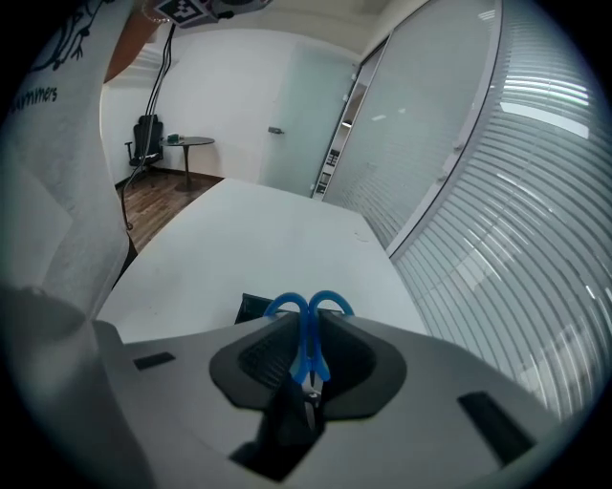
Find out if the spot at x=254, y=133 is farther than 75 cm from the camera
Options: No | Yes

Yes

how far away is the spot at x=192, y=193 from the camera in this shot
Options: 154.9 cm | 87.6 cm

154.9 cm

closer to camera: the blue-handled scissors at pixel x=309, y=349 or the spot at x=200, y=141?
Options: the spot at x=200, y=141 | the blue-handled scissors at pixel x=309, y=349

the blue-handled scissors at pixel x=309, y=349

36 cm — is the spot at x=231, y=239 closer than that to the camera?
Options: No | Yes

Yes

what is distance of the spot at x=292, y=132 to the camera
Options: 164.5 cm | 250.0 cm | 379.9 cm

164.5 cm

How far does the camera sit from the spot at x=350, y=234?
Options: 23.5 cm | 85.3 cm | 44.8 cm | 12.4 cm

44.8 cm

